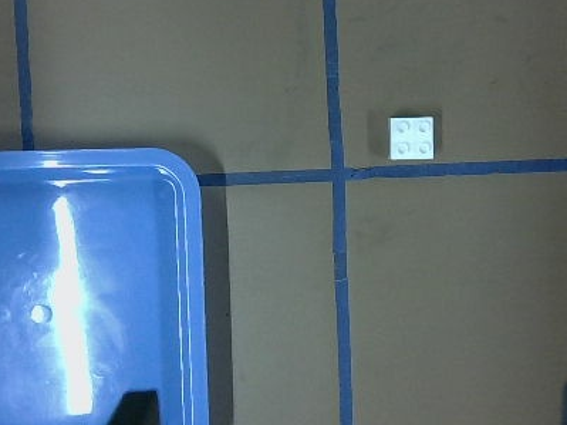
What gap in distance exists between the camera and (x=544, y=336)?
0.524m

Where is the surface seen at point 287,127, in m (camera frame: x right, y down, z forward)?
(0.003, -0.067, 0.515)

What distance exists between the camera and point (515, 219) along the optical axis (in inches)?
20.21

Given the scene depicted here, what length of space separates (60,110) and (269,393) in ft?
0.921

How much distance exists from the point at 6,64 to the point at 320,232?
0.282 meters

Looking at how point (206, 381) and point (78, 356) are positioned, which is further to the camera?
point (78, 356)

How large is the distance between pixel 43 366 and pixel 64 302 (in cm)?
5.6

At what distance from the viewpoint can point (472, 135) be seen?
0.507 metres

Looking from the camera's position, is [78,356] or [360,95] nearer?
[360,95]

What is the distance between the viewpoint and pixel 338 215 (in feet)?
1.713

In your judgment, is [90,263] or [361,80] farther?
[90,263]

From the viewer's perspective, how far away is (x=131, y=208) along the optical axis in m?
0.531

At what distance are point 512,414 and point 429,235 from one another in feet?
0.522

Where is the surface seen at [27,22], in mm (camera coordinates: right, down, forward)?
(-201, -150, 518)

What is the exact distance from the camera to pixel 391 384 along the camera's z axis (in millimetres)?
538

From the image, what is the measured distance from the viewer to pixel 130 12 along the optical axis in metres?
0.511

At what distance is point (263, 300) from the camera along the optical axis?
0.535 metres

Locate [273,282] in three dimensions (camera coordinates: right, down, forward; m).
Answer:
(-0.008, 0.055, 0.533)

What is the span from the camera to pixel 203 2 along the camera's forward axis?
506 millimetres

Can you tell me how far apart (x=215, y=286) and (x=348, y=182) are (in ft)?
0.443

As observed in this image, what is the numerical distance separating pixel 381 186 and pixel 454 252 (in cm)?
7.7
